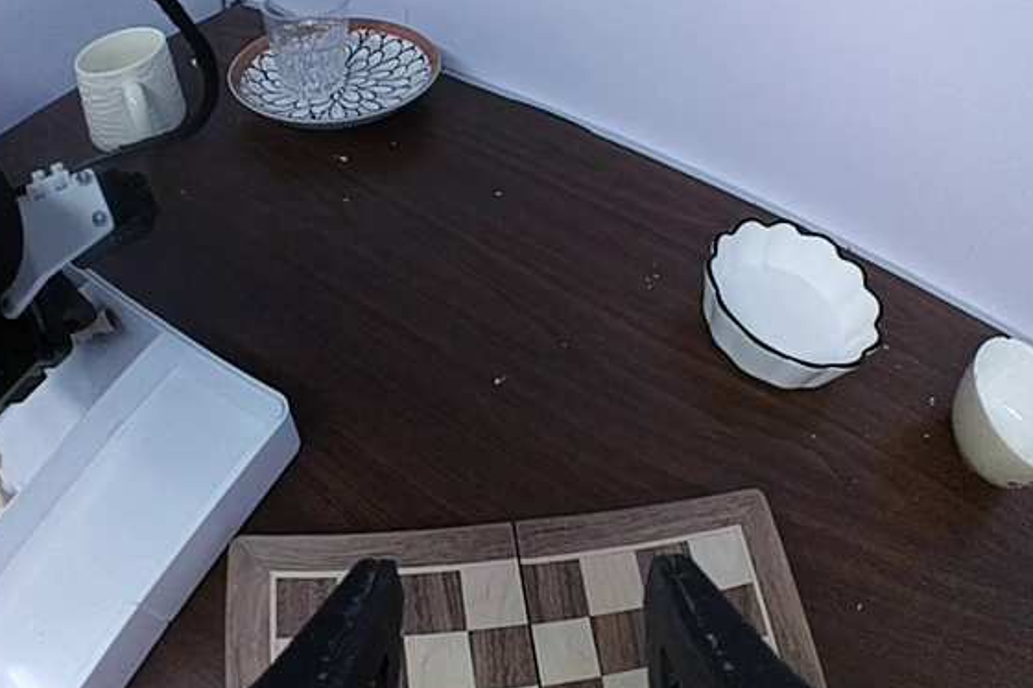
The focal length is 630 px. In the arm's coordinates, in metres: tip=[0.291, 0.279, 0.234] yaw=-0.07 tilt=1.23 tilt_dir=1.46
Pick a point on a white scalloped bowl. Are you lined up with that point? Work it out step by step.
White scalloped bowl: at (790, 310)
Where the gripper would land if it went straight down: below the image
Error right in the image: about 0.228 m
Error up in the image: about 0.261 m
Image right, in the arm's axes = (cos(yaw), sin(yaw)) = (cos(-0.07), sin(-0.07)) = (0.998, -0.070)
Image up, in the arm's axes = (-sin(yaw), cos(yaw)) = (0.070, 0.998)
Move = error right * image right + error up * image up = 0.228 * (0.998, -0.070) + 0.261 * (0.070, 0.998) = (0.246, 0.245) m
Target = tip + move = (0.291, 0.279) + (0.246, 0.245) = (0.537, 0.524) m
Length of the move = sqrt(0.246^2 + 0.245^2) = 0.347 m
Lined up (within 0.02 m)? 0.347 >= 0.02, so no
